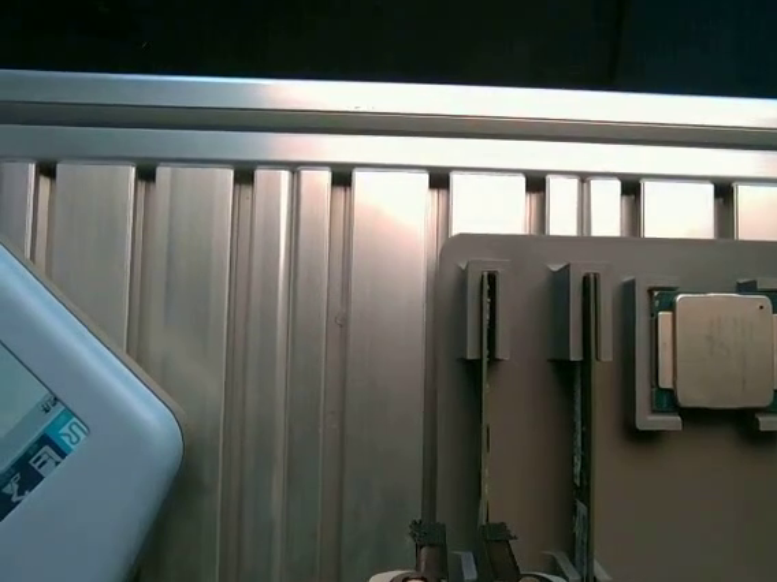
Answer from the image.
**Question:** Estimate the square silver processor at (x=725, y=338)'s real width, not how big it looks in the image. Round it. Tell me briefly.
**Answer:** 0.04 metres, roughly.

